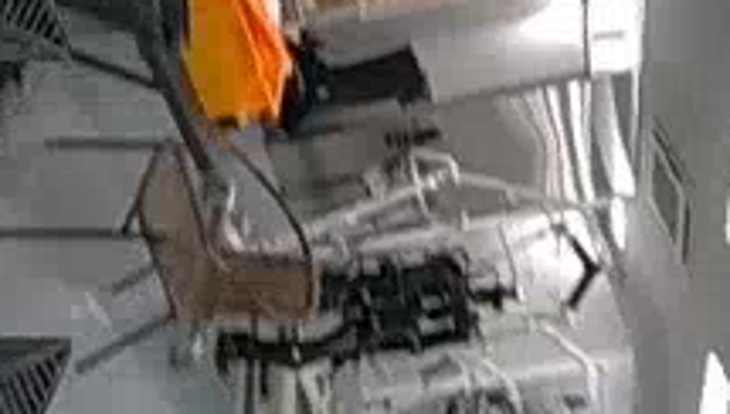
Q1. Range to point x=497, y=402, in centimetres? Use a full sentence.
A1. The z-distance from the camera to point x=497, y=402 is 407.5 cm.

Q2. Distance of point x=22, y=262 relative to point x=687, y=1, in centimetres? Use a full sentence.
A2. The 3D distance between point x=687, y=1 and point x=22, y=262 comes to 382.9 cm.

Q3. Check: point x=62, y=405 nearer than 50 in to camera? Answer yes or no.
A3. no

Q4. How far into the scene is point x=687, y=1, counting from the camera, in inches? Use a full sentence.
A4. Seen from the camera, point x=687, y=1 lies at a depth of 168.9 in.

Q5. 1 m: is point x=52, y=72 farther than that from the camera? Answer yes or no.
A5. yes

